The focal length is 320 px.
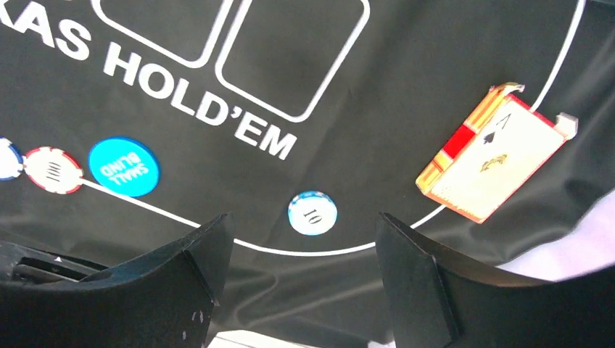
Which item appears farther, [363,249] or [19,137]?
[363,249]

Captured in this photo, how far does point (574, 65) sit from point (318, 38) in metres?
0.186

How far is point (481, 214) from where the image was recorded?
0.261 meters

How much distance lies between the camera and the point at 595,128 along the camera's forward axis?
0.248 meters

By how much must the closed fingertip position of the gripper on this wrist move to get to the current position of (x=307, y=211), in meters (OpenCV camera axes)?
(0.002, 0.010, 0.115)

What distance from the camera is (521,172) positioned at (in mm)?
241

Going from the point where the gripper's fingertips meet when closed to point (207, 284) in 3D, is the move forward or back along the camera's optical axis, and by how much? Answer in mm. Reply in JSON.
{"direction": "back", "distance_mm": 38}

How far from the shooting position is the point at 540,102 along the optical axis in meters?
0.237

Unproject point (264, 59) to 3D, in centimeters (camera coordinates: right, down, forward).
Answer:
(-2.9, -7.9, 21.0)

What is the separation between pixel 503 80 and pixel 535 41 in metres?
0.030

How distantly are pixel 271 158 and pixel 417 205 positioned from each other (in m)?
0.136

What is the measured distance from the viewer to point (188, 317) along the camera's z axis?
0.310 ft

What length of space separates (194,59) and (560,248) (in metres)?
0.325

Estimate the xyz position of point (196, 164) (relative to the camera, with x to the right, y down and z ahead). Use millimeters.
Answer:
(-87, -10, 247)

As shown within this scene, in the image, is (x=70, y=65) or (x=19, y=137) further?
(x=19, y=137)

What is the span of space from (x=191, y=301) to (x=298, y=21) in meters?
0.174

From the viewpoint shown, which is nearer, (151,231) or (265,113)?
(265,113)

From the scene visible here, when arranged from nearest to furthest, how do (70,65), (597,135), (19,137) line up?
1. (70,65)
2. (19,137)
3. (597,135)

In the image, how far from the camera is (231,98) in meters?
0.222

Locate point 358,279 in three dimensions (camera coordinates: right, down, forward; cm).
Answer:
(5.1, 10.3, 31.6)

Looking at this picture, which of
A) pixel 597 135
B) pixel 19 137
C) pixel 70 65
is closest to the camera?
pixel 70 65

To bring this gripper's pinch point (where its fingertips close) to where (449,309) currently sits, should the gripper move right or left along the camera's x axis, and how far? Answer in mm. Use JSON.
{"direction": "right", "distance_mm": 32}

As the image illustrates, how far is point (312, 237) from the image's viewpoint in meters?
0.291

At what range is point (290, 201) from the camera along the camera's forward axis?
0.269 metres

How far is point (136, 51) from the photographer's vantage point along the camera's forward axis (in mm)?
202

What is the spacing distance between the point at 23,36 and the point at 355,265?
307mm

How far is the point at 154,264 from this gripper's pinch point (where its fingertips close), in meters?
0.075
